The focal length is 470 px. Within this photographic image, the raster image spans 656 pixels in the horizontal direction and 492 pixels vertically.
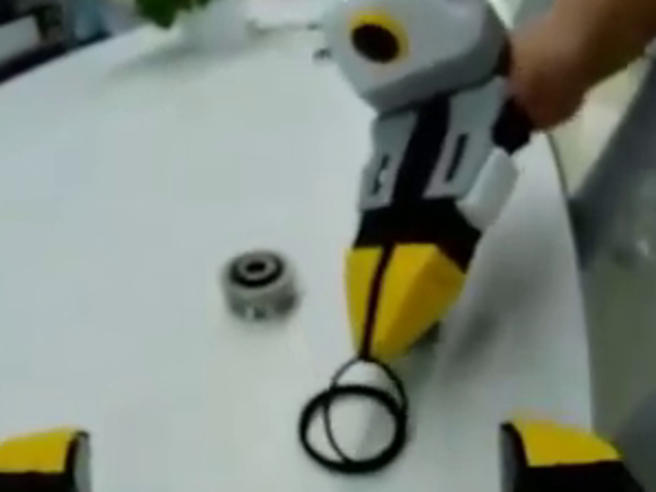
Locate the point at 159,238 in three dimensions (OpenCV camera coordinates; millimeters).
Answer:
(-122, -5, 322)

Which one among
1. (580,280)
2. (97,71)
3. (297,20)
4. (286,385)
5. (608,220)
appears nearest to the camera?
(286,385)

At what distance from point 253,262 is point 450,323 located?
0.114m

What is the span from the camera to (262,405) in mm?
205

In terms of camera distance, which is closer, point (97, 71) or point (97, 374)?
point (97, 374)

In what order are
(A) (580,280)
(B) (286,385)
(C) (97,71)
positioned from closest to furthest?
(B) (286,385) < (A) (580,280) < (C) (97,71)

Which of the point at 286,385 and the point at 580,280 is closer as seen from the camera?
the point at 286,385

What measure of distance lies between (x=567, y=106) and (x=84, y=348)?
1.001 ft

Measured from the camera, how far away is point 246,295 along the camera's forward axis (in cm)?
24.1

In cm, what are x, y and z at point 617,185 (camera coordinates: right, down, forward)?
(21.5, -4.1, 29.5)

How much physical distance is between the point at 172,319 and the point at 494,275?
0.628ft

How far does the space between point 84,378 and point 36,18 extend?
2.779 m

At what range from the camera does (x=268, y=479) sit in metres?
0.174

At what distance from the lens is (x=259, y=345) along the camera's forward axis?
0.774 ft

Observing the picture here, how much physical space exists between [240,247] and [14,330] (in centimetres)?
16.2

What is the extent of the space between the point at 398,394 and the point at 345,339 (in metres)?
0.044

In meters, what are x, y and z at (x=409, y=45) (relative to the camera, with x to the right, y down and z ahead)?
(0.038, -0.089, 0.193)

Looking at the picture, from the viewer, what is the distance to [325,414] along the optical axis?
189 millimetres

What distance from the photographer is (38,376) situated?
0.703ft

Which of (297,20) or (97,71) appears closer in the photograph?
(97,71)

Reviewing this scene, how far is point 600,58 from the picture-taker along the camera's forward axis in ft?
0.725

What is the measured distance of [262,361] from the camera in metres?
0.228

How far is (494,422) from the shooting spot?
0.190 meters
